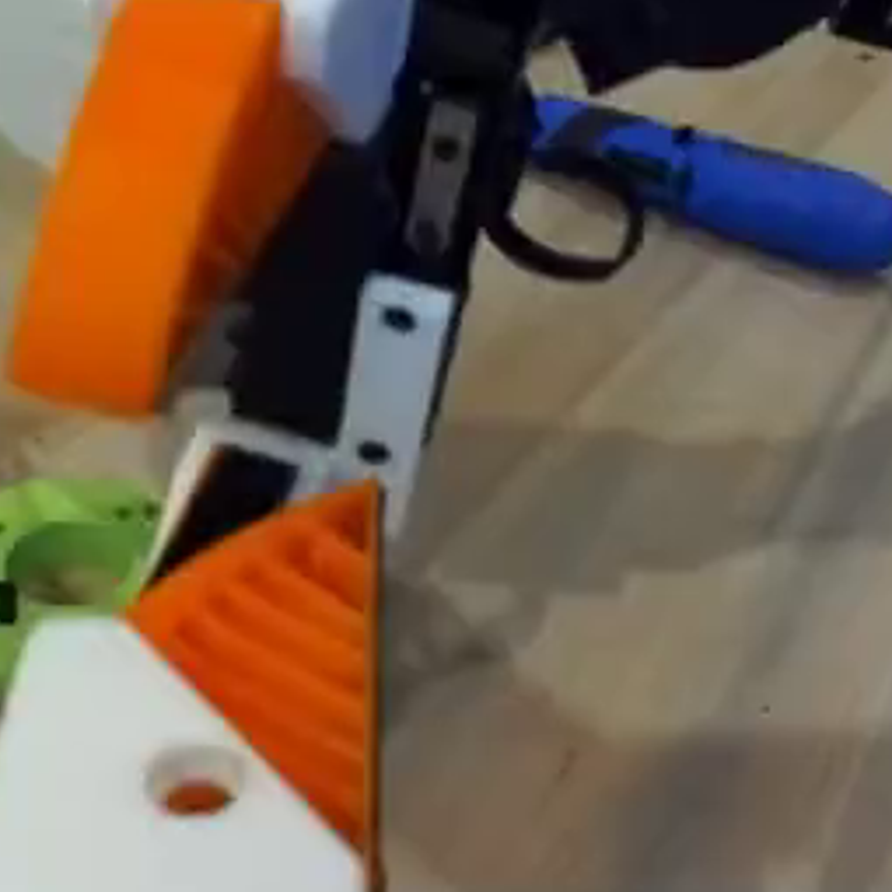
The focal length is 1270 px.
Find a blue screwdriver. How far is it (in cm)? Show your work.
Location: (795, 208)
Edge pixels: (727, 237), (750, 149)
Apparent span = √((750 - 727)² + (237 - 149)²) = 91 px
Actual span ≈ 4.2 cm
Depth = focal length · actual span / apparent span = 1270 · 4.2 / 91 = 58.6 cm
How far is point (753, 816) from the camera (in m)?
0.355
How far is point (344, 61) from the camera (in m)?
0.166
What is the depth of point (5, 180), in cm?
61.9
